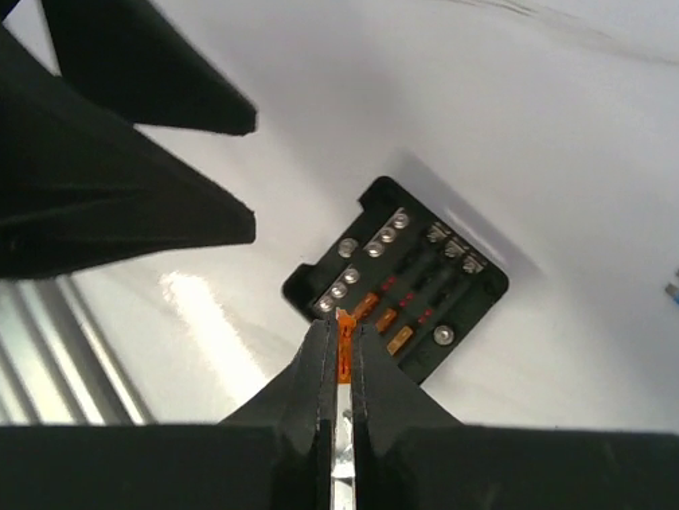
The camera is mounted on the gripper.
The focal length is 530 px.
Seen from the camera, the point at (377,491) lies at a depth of 47 mm.
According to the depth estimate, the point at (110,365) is 340 mm from the camera.
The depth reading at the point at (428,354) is 272 mm.
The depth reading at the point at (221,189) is 172 mm.
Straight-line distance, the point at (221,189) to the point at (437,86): 184 mm.
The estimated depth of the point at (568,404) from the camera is 266 mm.
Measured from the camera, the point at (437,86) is 309 mm away.
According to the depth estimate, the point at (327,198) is 316 mm from the camera.
